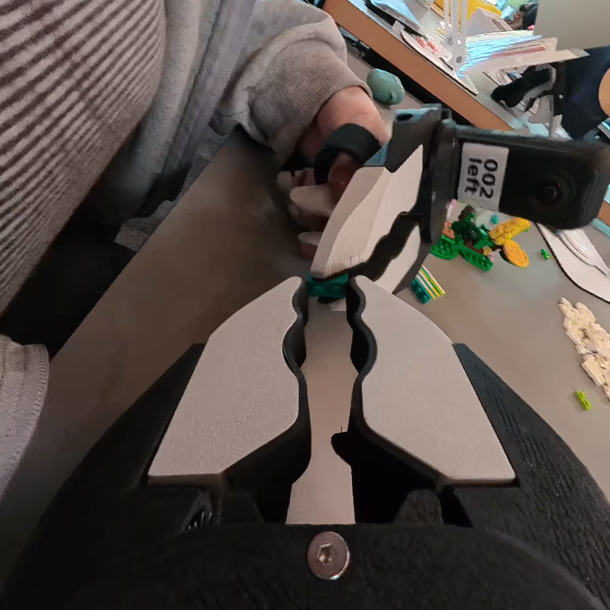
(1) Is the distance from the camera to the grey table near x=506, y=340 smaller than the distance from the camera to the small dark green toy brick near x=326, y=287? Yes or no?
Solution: no
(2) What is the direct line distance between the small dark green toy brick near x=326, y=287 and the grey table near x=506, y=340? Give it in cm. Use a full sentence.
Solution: The actual distance between the small dark green toy brick near x=326, y=287 and the grey table near x=506, y=340 is close to 23.0 centimeters.
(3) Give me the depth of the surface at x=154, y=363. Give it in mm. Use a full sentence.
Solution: Along the camera's viewing axis, the surface at x=154, y=363 is 157 millimeters out.
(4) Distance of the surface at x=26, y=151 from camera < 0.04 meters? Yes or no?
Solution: no
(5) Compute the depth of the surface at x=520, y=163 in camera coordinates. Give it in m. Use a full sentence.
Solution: In this image, the depth of the surface at x=520, y=163 is roughly 0.194 meters.
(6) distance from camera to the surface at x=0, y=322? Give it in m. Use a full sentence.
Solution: From the viewpoint of this photo, the surface at x=0, y=322 is 0.217 meters away.
